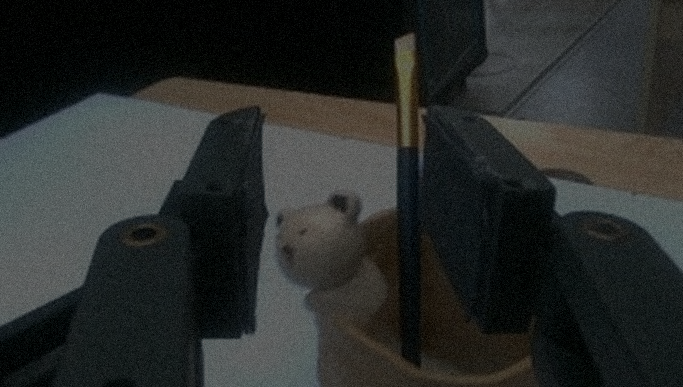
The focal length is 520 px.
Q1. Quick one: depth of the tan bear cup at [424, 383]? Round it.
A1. 0.13 metres

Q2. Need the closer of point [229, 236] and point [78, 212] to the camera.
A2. point [229, 236]

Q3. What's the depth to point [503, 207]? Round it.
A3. 0.08 metres

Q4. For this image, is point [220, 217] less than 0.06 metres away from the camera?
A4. no

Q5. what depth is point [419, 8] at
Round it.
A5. 1.59 metres

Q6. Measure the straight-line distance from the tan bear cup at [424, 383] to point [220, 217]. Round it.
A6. 0.08 metres

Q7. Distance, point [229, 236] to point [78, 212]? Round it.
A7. 0.36 metres

